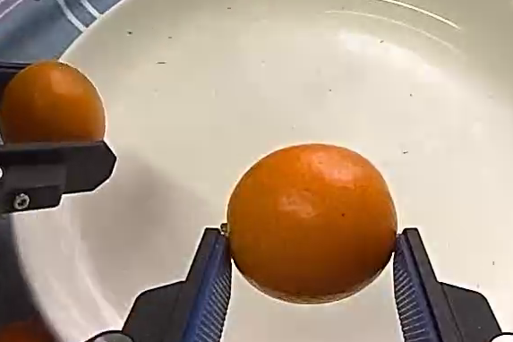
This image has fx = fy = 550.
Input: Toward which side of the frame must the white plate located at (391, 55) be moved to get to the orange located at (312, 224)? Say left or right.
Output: left
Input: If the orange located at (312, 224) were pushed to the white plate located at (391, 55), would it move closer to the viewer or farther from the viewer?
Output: farther
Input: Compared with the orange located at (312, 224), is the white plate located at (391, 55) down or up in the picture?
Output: up
